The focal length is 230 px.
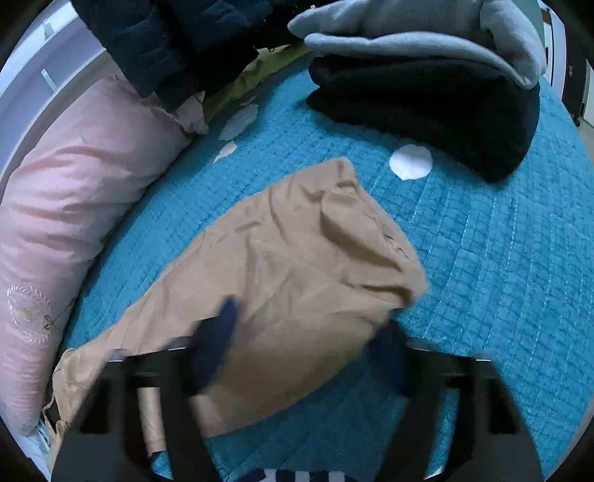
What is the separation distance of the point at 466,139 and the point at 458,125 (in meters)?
0.013

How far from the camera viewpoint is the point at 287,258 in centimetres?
14.4

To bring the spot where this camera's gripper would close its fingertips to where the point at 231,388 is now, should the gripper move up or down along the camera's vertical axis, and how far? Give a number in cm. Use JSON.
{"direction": "down", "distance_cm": 5.0}

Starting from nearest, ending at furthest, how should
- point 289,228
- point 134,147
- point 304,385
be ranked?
point 304,385 < point 289,228 < point 134,147

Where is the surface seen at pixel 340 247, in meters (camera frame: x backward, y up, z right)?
(-0.141, -0.003, 0.028)

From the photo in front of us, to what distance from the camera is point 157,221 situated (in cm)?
23.7

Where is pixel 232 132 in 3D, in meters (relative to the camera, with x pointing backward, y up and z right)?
(-0.272, 0.147, -0.082)

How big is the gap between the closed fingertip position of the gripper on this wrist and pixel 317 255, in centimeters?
3.4

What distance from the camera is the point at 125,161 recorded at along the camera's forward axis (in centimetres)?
21.8

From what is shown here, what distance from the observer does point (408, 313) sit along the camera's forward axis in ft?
0.379

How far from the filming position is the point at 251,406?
0.369 feet

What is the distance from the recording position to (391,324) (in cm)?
10.3

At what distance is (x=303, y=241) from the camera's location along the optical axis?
0.150 metres

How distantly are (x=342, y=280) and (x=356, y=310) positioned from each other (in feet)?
0.068

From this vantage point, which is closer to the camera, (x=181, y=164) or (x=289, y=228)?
(x=289, y=228)

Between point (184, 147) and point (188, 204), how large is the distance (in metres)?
0.114

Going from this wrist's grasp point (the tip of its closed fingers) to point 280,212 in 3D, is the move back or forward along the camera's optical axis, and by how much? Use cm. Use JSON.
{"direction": "forward", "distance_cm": 3.6}

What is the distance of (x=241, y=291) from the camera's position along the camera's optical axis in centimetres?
14.1

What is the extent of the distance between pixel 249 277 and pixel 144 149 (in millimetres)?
231

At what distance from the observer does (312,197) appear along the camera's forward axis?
0.533ft

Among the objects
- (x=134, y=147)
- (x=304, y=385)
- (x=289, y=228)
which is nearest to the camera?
(x=304, y=385)

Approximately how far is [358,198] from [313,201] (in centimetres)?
3.2

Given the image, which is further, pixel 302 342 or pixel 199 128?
pixel 199 128

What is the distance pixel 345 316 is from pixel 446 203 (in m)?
0.107

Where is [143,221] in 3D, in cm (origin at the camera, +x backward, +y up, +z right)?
(-25.1, 2.8, -19.6)

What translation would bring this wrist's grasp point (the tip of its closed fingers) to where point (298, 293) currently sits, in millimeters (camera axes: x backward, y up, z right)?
(-2, 8, 1)

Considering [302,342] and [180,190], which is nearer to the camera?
[302,342]
